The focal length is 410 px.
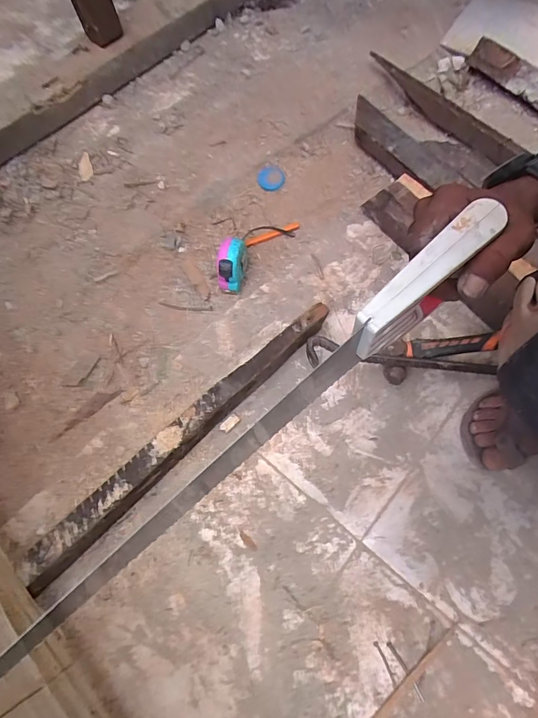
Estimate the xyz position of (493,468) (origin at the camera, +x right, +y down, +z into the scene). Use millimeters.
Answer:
(325, 158, 563)

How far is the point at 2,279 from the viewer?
2.487ft

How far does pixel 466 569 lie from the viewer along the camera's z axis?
0.527 meters

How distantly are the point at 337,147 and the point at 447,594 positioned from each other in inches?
32.48

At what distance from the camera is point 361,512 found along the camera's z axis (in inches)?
22.23

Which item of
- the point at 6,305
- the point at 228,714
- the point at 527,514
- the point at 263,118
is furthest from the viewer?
the point at 263,118

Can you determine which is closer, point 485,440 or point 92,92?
point 485,440

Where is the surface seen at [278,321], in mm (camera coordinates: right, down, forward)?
(18, -63, 686)

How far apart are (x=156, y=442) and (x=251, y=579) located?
222mm

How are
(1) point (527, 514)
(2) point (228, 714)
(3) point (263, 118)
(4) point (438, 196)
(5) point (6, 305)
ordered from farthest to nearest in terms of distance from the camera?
1. (3) point (263, 118)
2. (5) point (6, 305)
3. (1) point (527, 514)
4. (2) point (228, 714)
5. (4) point (438, 196)

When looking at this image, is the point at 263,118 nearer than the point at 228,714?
No

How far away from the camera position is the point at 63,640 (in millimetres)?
519

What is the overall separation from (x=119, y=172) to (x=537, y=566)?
975 mm

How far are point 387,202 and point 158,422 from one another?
0.528m

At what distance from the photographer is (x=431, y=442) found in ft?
1.952

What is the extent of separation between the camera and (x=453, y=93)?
869mm

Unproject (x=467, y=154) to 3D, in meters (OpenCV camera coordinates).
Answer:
(0.374, -0.383, 0.735)

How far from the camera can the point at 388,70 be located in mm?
855

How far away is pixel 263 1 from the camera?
1.185 metres

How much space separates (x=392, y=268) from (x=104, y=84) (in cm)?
75.1

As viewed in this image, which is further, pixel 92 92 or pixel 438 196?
pixel 92 92

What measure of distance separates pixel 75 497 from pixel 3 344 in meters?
0.300

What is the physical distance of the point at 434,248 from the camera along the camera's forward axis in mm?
260
